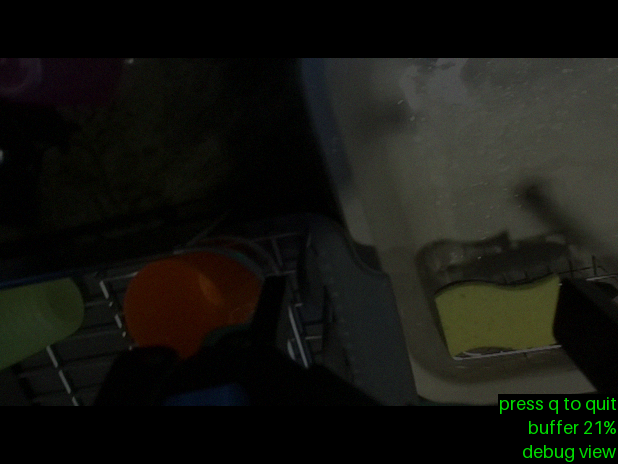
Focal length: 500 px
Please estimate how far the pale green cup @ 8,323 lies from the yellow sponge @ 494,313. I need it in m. 0.421
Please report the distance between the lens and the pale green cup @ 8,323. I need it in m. 0.392
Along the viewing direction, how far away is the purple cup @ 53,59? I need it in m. 0.353
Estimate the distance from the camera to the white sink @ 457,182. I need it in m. 0.602
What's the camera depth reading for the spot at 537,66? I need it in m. 0.549
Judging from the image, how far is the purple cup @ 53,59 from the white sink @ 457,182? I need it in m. 0.440
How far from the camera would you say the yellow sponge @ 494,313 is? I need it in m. 0.474
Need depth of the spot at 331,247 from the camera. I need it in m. 0.403
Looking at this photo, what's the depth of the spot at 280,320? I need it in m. 0.133
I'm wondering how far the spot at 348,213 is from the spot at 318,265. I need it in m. 0.063
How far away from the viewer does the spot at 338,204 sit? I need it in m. 0.425
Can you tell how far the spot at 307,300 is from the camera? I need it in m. 0.420
